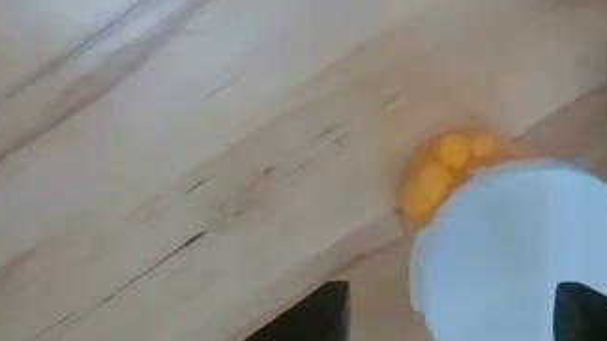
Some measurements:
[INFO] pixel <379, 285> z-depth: 7.1 in
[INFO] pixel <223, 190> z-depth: 7.0 in
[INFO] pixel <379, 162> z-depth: 6.8 in
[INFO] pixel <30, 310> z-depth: 7.4 in
